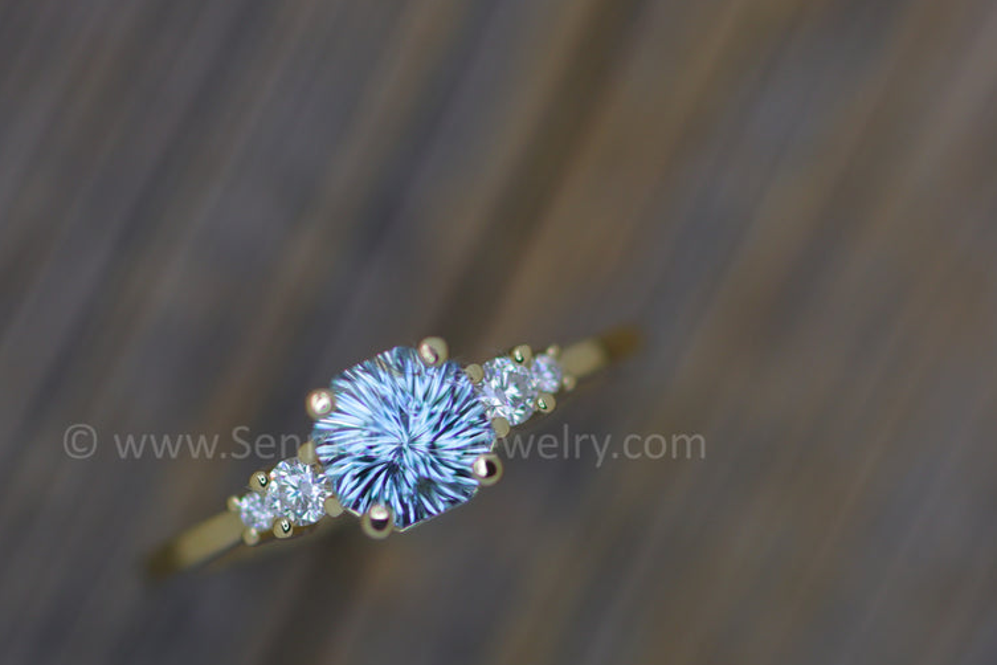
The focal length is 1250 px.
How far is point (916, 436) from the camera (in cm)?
5.0
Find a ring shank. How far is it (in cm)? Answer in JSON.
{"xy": [231, 522], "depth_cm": 4.4}
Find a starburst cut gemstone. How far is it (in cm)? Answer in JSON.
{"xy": [403, 436], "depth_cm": 4.2}
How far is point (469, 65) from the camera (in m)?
0.047
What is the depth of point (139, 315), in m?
0.048
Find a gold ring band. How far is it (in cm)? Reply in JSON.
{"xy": [376, 519], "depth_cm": 4.2}
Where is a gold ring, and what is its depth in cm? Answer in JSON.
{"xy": [395, 443], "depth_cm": 4.2}
